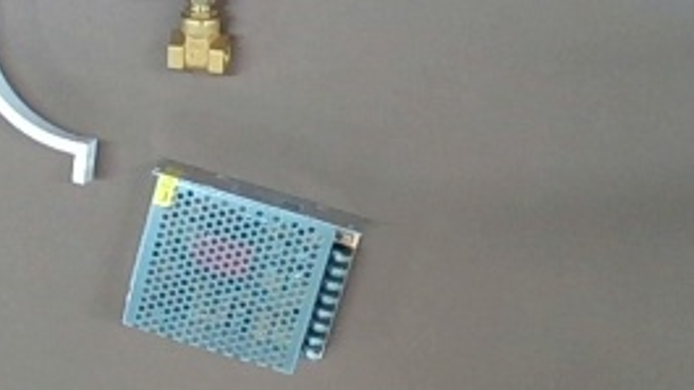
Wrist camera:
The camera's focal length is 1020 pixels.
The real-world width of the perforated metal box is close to 12.4 centimeters.
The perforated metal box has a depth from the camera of 61.1 centimeters.
